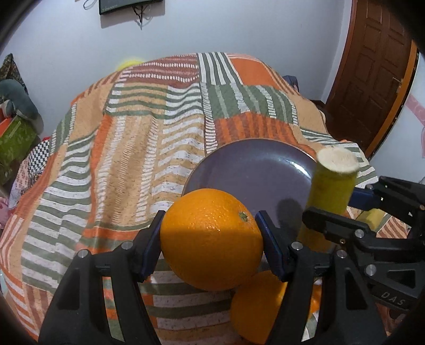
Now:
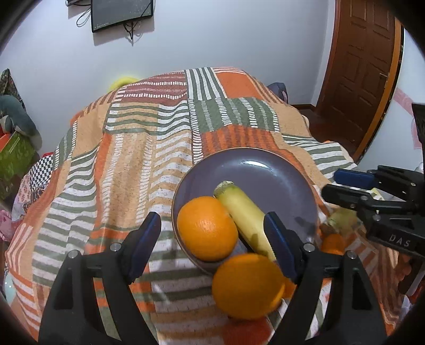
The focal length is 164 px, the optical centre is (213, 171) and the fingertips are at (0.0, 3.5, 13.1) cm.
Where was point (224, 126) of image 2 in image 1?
[241, 113]
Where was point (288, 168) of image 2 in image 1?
[312, 166]
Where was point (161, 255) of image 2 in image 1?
[166, 265]
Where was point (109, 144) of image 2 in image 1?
[109, 127]
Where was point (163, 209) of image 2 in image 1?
[169, 207]
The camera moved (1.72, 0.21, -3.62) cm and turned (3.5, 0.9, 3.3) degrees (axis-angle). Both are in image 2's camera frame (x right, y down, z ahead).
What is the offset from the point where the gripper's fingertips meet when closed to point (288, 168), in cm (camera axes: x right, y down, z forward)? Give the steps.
In image 1: (312, 166)
Lens distortion: too large to triangulate
Depth ≈ 22.9 cm
Right of the camera ≈ 11.4 cm
Down from the camera ≈ -0.4 cm
From the fingertips = (right, down, depth) - fingertips = (11.4, -0.4, 22.9) - (0.0, 3.5, 13.1) = (11.4, -3.9, 9.8) cm
Would the fingertips close on that exact spot? no
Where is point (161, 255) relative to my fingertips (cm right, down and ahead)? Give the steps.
In image 1: (166, 265)
Lens distortion: large, but it has little effect on this depth
Without the rotation = (166, 265) rotated by (-3.5, -0.9, -3.3) degrees = (167, 282)
Disparity in y = 282 - 255 = 27 px
Pixels from centre = 282 - 171 = 111 px
Depth = (focal length · move down - pixels from centre · move ahead) / disparity = (164 · 0.21 - 111 · (-3.62)) / 27 = (34.44 - (-401.82)) / 27 = 436.26 / 27 = 16.2 cm
Right of the camera ≈ -5.8 cm
Down from the camera ≈ 9.7 cm
From the fingertips = (right, down, depth) - fingertips = (-5.8, 9.7, 16.2) - (0.0, 3.5, 13.1) = (-5.8, 6.2, 3.1) cm
Would the fingertips close on that exact spot? no
